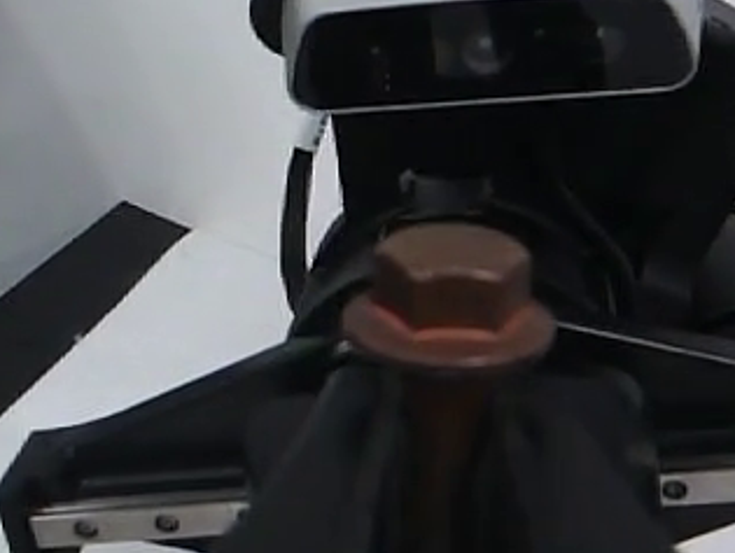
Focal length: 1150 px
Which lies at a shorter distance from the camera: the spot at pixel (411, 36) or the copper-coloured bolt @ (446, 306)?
the copper-coloured bolt @ (446, 306)

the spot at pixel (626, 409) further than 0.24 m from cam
no

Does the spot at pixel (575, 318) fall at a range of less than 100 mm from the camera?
no

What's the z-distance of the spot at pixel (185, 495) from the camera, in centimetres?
21.5 cm

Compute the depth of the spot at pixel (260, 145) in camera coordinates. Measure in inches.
27.9 in

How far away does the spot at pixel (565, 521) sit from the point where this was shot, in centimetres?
8.9 cm

